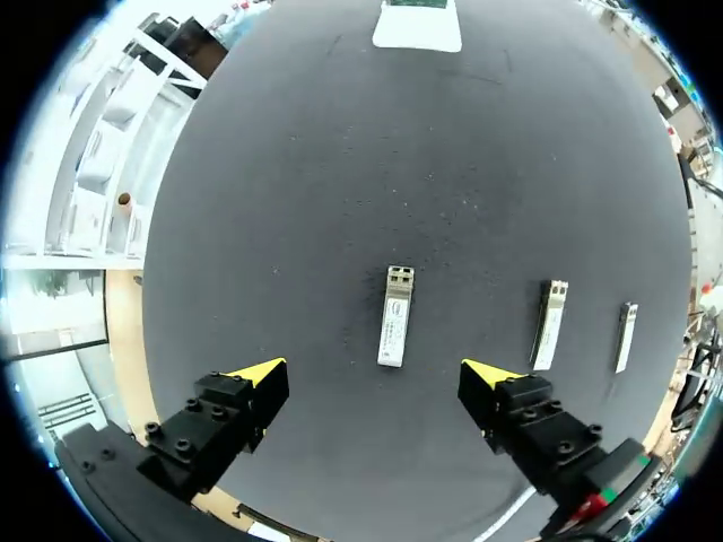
[request] Would you say the spot at [531, 385] or the spot at [390, 75] is farther from the camera?
[reply] spot at [390, 75]
[request] Where along the depth axis is the spot at [414, 286], counting from the camera, in inches? Number only.
[reply] 5.2
[request] how far the spot at [420, 398] from the spot at [336, 195]
I need it in inches. Number only.
[reply] 5.3
[request] How far off is the spot at [414, 286] from the spot at [432, 194], in inches? Number only.
[reply] 2.2
[request] How far apart, point to point, are the spot at [390, 75] and the spot at [417, 239], in inches? Number only.
[reply] 5.4
